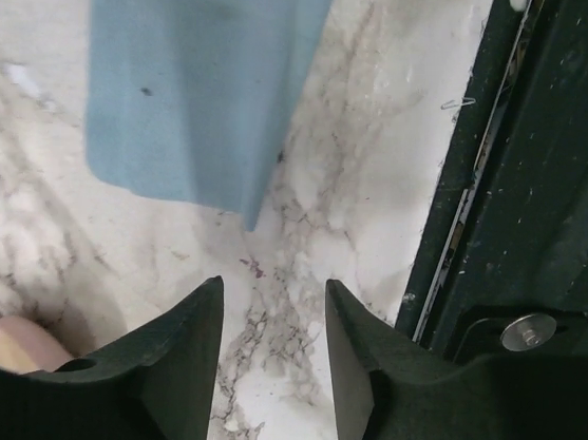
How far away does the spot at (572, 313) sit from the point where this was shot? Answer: About 22.1 centimetres.
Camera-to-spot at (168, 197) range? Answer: About 16.7 centimetres.
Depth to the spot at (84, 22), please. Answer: About 13.0 centimetres.
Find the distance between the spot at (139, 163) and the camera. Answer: About 15.8 centimetres.
